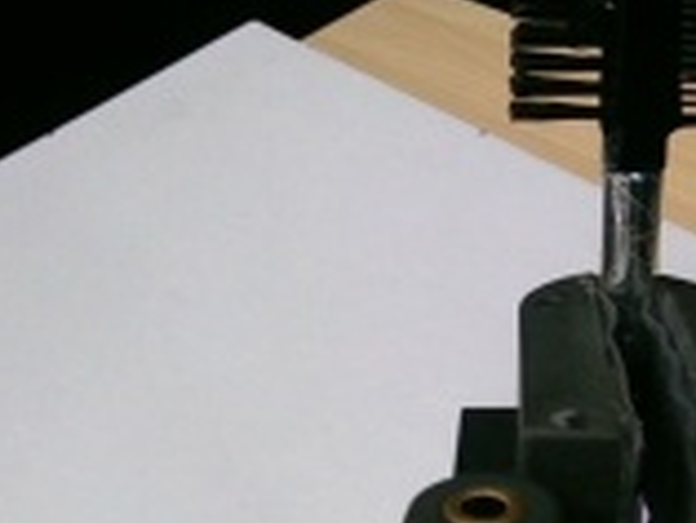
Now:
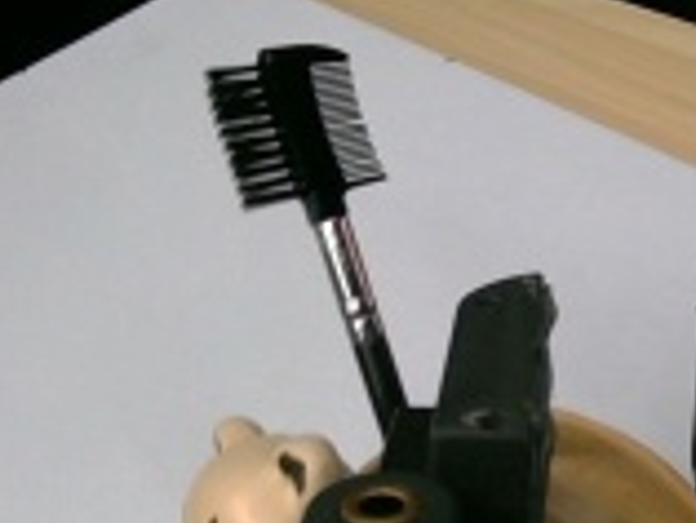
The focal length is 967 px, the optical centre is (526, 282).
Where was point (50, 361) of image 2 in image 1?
[76, 454]
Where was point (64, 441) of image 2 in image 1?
out of view
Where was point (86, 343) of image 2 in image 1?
[112, 435]
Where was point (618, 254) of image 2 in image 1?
hidden
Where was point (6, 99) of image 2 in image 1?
[34, 164]
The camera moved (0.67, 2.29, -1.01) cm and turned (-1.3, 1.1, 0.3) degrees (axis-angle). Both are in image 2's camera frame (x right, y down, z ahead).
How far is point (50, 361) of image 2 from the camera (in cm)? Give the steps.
In image 1: (76, 454)
Lens distortion: small
With the camera's turn undone = (76, 454) rotated by (1.3, -1.1, -0.3) degrees = (56, 435)
Shift in y = 435 − 361 = 74 px
Pixels from centre = 435 − 282 = 153 px
Depth = (focal length × move down − pixels from centre × move ahead) ÷ shift = (967 × 2.29 − 153 × (-1.01)) ÷ 74 = (2214.43 − (-154.53)) ÷ 74 = 2368.96 ÷ 74 = 32.0 cm
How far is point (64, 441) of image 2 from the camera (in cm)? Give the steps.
In image 1: out of view, so can't triangulate
Depth ≈ 28.8 cm
